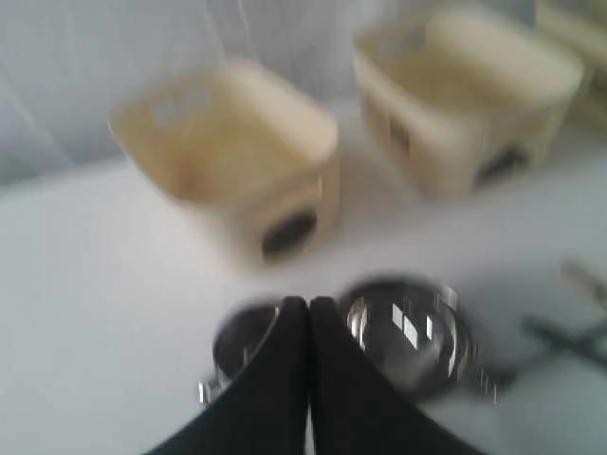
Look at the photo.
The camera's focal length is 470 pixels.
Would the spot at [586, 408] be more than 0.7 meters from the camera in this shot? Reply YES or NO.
NO
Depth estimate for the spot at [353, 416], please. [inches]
roughly 2.7 inches
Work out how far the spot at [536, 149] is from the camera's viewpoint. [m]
roughly 0.497 meters
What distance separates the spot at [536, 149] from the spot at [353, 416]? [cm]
roughly 49.9 centimeters
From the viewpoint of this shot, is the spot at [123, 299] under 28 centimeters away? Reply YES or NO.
NO
